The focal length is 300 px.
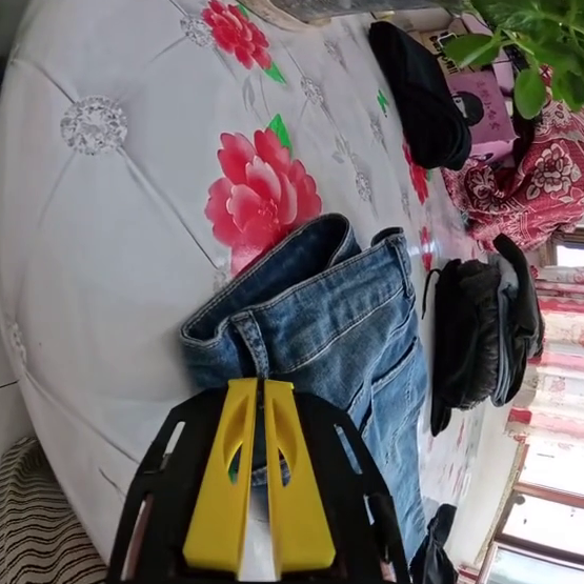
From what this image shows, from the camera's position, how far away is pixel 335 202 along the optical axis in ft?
1.055

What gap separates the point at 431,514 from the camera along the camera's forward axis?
0.998 metres

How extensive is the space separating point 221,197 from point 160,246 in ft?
0.195

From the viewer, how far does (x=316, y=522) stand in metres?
0.057

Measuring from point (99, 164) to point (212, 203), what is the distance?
0.075 meters

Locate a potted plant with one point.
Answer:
(557, 4)

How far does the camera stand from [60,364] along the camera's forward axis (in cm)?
12.1

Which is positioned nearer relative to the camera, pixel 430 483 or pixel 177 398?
pixel 177 398

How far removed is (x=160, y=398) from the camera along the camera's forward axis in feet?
0.508

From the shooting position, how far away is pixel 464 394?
0.637 metres

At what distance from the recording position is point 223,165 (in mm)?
203

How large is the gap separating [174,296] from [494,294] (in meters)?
0.671

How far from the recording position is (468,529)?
1.895 meters

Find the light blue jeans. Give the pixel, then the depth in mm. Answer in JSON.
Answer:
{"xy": [330, 320], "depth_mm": 224}

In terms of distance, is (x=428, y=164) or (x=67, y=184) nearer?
(x=67, y=184)

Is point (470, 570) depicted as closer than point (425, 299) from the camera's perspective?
No

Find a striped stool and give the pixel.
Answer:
[41, 541]

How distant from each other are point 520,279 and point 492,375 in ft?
0.769

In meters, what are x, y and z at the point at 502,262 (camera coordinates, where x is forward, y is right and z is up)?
(0.669, 0.532, 0.109)

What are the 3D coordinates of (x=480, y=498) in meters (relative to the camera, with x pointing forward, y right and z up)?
(1.869, 1.744, -1.640)
